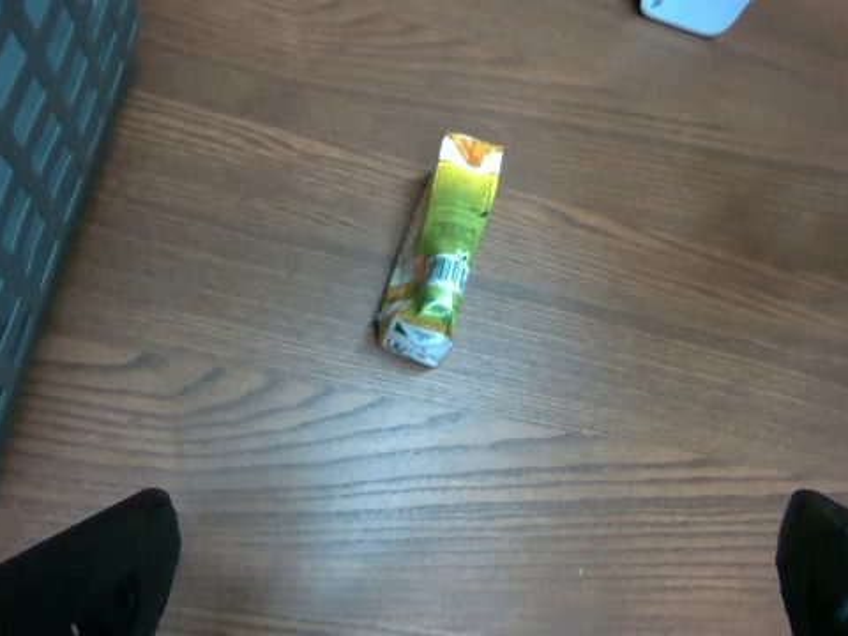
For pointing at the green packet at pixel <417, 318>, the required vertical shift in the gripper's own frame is down.
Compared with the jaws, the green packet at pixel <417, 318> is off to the left.
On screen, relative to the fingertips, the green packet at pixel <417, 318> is higher.
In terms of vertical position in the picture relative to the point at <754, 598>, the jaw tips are further up.
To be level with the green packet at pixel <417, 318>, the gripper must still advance 21 centimeters.
